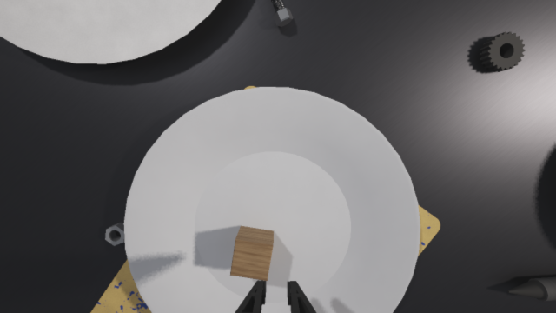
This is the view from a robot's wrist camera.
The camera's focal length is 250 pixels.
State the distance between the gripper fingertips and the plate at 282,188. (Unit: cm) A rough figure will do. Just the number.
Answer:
8
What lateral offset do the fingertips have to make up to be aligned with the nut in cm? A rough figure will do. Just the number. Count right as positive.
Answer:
-15
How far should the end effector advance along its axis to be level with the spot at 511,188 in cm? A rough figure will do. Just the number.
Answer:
8
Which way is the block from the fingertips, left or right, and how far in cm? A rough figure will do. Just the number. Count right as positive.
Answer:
-2
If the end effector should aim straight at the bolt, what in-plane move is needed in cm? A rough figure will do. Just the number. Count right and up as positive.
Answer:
[0, 18]
